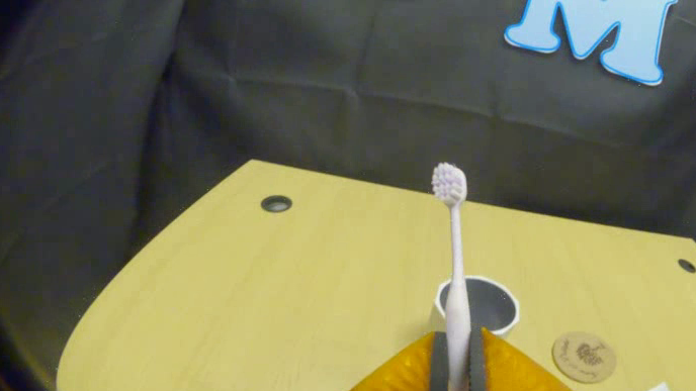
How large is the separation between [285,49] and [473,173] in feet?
1.85

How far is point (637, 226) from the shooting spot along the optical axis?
596 millimetres

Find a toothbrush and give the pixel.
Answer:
(454,267)

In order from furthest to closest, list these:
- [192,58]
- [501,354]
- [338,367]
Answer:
[192,58], [338,367], [501,354]

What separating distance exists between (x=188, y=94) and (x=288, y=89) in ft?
1.16

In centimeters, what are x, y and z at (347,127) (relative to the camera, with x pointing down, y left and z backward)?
(-17.6, 0.6, -73.1)

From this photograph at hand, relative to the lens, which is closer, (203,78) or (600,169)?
(600,169)

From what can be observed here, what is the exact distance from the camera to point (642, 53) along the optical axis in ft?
1.36

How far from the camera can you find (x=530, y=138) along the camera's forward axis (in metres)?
0.61

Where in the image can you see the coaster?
[584, 357]

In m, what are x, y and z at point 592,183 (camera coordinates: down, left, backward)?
(-0.032, -0.572, -0.600)

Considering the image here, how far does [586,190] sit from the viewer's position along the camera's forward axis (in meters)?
0.61

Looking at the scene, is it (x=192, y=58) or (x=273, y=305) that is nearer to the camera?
(x=273, y=305)

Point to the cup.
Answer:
[490,305]

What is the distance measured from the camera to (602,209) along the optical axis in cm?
61.7

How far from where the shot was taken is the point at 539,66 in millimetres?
535

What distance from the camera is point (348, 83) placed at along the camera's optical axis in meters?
0.69

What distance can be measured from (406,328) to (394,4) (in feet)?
2.26

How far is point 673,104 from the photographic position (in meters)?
0.43

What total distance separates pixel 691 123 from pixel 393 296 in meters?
0.81
